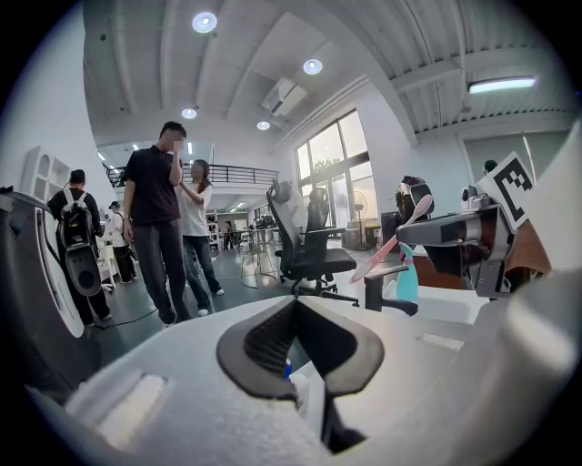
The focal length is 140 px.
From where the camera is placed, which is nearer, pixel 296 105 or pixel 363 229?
pixel 363 229

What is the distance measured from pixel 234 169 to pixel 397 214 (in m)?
5.86

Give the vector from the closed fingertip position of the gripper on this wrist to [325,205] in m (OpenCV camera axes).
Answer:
(0.353, -0.339, 1.385)

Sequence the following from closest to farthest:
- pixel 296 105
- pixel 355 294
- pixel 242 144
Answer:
pixel 355 294, pixel 296 105, pixel 242 144

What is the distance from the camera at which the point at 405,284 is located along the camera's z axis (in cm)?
38.8

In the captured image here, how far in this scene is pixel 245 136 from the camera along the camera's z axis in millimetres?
5281

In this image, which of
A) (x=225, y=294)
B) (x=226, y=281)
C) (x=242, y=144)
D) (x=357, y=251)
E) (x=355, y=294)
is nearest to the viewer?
(x=355, y=294)

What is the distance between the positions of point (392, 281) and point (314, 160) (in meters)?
5.52

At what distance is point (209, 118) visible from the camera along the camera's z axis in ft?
13.68

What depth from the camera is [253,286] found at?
5.635 ft

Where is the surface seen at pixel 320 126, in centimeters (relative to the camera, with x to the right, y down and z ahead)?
(108.5, -405.4, 455.6)

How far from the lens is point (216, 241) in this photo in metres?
4.97

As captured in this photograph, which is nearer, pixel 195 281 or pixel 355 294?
pixel 195 281

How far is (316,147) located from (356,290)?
210.51 inches

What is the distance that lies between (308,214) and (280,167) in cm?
573.1

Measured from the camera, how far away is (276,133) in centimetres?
585.7

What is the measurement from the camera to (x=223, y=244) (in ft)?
16.68

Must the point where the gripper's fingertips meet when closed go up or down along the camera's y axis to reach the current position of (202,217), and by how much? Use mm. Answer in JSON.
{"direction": "up", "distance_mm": 190}

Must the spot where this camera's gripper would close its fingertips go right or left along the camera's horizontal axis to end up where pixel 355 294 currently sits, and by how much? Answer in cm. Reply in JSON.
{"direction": "right", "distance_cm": 64.3}

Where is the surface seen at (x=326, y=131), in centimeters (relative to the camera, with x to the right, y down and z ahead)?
(127.0, -379.5, 450.2)

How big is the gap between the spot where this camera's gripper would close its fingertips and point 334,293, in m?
1.15

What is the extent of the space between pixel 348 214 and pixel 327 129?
3336mm

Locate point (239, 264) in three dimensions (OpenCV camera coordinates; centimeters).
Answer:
(-116.3, 73.8, 285.5)

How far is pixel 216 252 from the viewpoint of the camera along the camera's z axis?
4.42 m

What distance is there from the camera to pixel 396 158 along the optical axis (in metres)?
2.68

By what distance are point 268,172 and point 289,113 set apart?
273.8 centimetres
